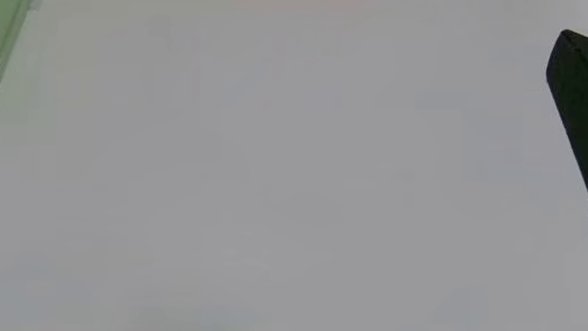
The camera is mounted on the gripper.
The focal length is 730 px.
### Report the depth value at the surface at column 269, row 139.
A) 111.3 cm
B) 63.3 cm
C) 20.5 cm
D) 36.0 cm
D

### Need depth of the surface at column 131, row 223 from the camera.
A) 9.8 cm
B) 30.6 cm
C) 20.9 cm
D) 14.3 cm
B

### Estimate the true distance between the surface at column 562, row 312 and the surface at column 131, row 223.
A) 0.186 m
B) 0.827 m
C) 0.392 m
A

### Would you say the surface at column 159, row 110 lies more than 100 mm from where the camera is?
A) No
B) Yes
B

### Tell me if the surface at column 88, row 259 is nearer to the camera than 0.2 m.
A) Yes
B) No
B

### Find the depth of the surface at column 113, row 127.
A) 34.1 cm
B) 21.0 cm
A

